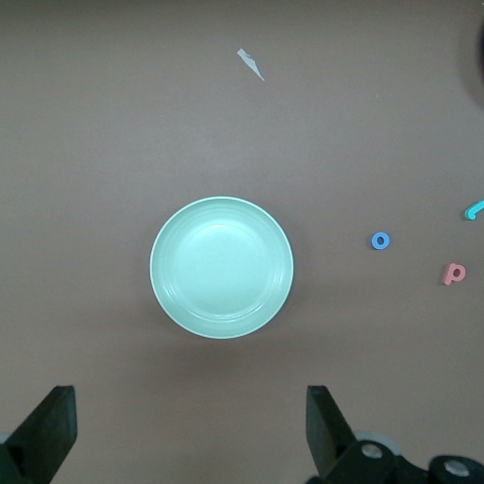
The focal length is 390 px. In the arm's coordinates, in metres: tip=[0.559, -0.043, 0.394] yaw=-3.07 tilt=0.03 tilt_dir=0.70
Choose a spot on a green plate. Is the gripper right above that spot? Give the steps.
Green plate: at (221, 254)
Spot straight below the gripper: (217, 260)
Offset right in the image ≈ 0.006 m
Offset up in the image ≈ 0.009 m
Image right, in the arm's axes = (cos(yaw), sin(yaw)) = (cos(-3.07), sin(-3.07)) = (-0.997, -0.072)
Image up, in the arm's axes = (-sin(yaw), cos(yaw)) = (0.072, -0.997)
Move = offset right * image right + offset up * image up = 0.006 * (-0.997, -0.072) + 0.009 * (0.072, -0.997) = (-0.005, -0.009) m
New position = tip + move = (0.559, -0.043) + (-0.005, -0.009) = (0.554, -0.052) m
Length of the move = sqrt((-0.005)^2 + (-0.009)^2) = 0.010 m
Lined up (within 0.02 m)? 0.010 < 0.02, so yes
